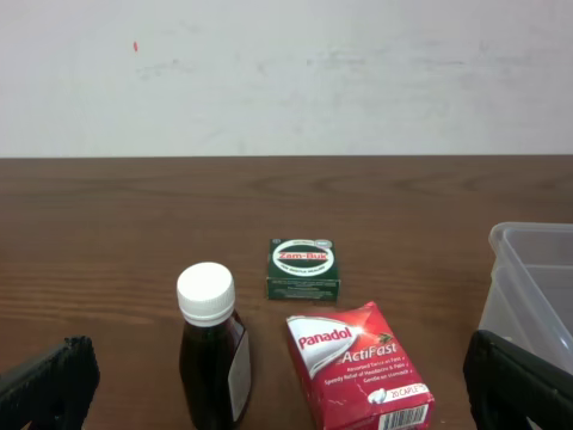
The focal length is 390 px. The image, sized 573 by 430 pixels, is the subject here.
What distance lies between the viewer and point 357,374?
9.47 inches

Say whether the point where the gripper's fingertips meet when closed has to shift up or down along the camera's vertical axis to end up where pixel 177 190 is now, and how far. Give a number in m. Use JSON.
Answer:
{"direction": "up", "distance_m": 0.067}

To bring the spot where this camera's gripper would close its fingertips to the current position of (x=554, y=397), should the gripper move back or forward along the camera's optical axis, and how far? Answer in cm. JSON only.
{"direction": "back", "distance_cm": 2.8}

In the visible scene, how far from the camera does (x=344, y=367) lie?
0.24 metres

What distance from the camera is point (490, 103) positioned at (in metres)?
0.57

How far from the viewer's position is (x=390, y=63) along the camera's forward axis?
1.788 ft

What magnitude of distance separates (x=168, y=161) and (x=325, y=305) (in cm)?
38.2

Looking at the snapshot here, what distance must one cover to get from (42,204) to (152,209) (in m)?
0.15

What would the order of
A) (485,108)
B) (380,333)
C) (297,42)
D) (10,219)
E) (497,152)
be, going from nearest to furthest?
(380,333)
(10,219)
(297,42)
(485,108)
(497,152)

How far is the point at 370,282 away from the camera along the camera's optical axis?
1.203 feet

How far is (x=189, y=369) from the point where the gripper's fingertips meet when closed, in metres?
0.14

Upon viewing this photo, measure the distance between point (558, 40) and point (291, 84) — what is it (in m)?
0.36

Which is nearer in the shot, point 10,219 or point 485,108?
point 10,219

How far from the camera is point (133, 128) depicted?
59.7 cm

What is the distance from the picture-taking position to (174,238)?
0.43 meters

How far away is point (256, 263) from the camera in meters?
0.39

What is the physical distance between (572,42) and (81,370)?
2.195 feet

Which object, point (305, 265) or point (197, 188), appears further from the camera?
point (197, 188)

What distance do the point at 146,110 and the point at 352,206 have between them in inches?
13.56

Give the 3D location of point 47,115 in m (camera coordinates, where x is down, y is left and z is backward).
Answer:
(-0.155, 0.374, -0.586)

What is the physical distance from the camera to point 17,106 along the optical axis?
0.58 meters

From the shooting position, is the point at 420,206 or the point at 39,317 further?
the point at 420,206

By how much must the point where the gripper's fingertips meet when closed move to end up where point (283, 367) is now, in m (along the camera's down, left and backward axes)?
(0.078, -0.002, -0.190)

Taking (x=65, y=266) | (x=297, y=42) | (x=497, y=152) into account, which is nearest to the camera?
(x=65, y=266)

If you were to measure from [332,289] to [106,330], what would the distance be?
193 mm

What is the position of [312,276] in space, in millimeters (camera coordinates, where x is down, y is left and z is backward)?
(53, -22, -337)

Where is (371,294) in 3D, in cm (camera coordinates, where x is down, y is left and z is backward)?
(7.2, -7.6, -35.2)
